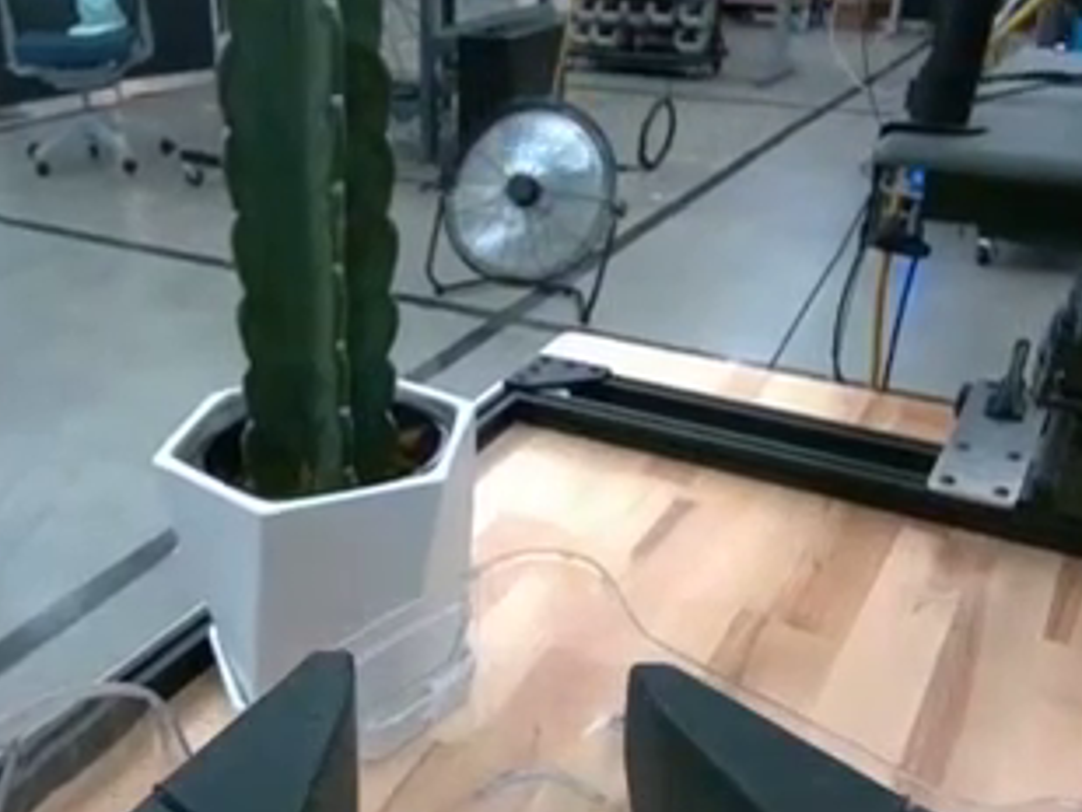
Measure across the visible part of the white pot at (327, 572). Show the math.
Physical size ≈ 12.7 cm
Edges: (187, 570), (467, 570)
Apparent size = 467 − 187 = 280 px
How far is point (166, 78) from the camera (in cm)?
568.6
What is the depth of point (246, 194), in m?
0.440
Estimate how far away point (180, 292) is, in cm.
368.2
